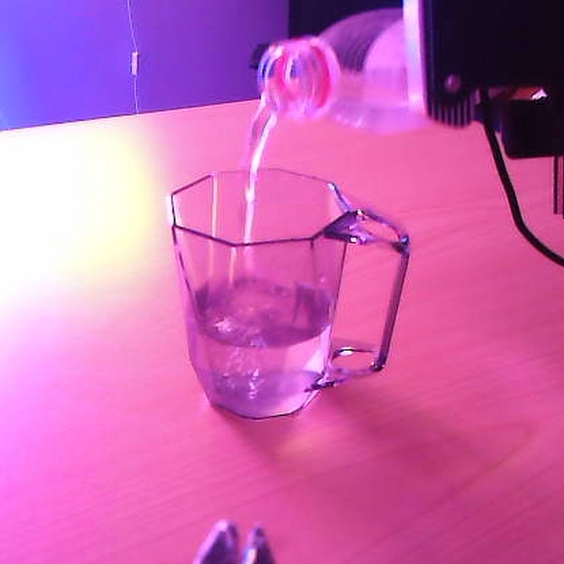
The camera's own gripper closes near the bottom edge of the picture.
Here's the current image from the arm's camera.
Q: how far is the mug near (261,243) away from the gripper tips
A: 15.8 centimetres
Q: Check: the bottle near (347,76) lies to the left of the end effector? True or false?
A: false
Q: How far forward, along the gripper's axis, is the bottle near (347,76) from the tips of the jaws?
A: 23.5 centimetres
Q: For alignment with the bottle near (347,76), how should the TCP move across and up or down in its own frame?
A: right by 2.8 centimetres, up by 3.3 centimetres
